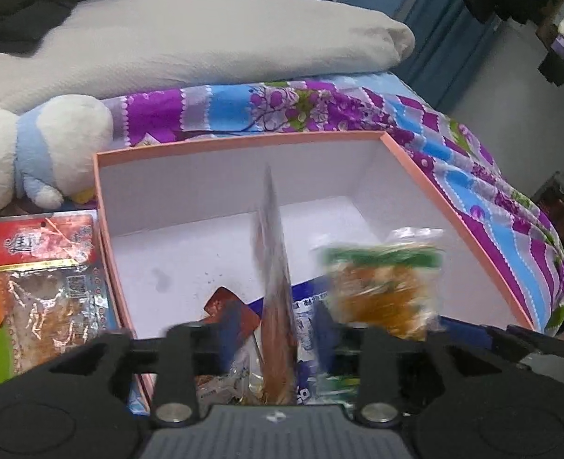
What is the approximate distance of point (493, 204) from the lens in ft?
2.02

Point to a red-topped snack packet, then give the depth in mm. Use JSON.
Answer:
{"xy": [49, 279], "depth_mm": 260}

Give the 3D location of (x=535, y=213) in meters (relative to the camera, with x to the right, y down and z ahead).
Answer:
(0.592, -0.037, 0.657)

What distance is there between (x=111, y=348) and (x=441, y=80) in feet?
8.14

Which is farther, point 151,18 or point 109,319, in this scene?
point 151,18

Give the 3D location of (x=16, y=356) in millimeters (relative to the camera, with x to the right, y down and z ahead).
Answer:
(-230, 111, 221)

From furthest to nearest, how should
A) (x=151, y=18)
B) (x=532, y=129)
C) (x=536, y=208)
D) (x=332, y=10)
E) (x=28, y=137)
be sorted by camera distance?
(x=532, y=129) > (x=332, y=10) > (x=536, y=208) > (x=151, y=18) > (x=28, y=137)

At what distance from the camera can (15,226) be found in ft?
0.84

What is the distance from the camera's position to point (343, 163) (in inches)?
16.72

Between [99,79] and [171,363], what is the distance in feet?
1.49

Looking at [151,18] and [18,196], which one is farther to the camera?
[151,18]

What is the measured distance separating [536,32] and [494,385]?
1678 millimetres

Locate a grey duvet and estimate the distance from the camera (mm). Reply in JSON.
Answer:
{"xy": [185, 37], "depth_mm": 517}

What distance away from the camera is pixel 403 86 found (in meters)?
0.90

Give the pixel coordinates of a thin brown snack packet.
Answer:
[275, 270]

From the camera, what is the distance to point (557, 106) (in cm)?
151.3

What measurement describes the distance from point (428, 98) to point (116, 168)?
93.67 inches

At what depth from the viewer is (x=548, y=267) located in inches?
23.34

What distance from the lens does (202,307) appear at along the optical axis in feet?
1.07

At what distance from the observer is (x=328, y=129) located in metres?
0.59

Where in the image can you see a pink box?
(414, 239)
